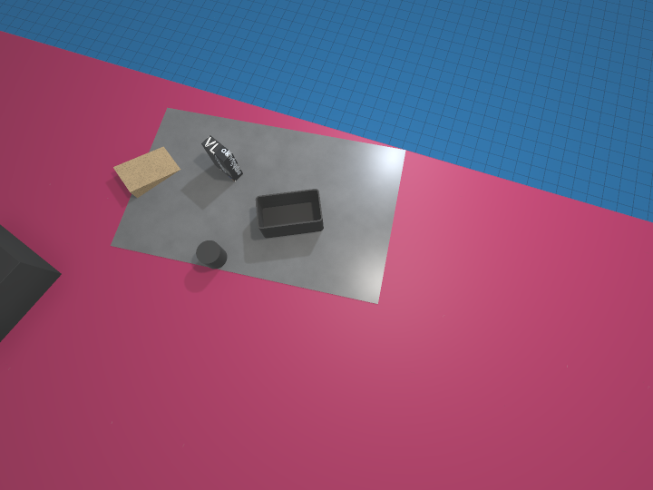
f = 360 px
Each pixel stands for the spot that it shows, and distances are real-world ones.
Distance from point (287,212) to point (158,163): 0.211 m
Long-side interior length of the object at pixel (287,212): 0.081 m
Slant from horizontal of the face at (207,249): 0 degrees
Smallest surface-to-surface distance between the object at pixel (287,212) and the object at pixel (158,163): 0.142 m
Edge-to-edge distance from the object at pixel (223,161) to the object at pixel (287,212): 0.060 m
